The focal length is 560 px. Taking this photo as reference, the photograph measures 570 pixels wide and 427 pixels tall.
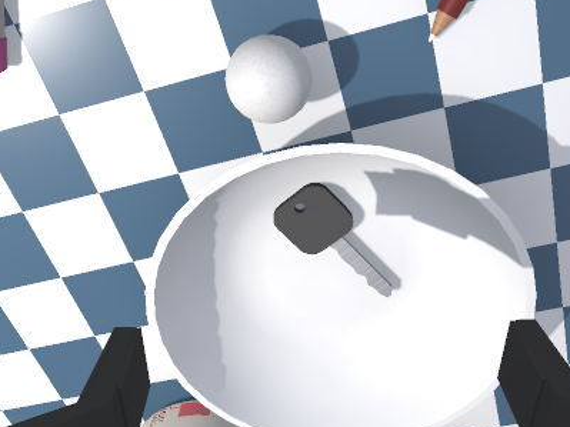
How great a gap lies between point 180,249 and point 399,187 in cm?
7.9

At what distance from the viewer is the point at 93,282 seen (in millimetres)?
239

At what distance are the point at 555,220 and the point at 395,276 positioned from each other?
6.4cm

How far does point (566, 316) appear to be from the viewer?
0.235 m

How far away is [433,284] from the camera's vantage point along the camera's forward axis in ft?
0.730

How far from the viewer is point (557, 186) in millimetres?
205

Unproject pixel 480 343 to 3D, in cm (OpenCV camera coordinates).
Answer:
(7.3, 4.9, 21.3)

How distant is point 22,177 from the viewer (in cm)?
21.5

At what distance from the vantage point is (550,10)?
173 millimetres

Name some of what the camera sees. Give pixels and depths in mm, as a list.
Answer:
- key (325, 229): 208 mm
- ball (269, 79): 163 mm
- bowl (322, 317): 237 mm

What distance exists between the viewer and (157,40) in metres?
0.185

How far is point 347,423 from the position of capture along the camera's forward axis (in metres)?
0.233

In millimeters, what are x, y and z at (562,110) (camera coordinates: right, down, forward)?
(95, -35, 190)
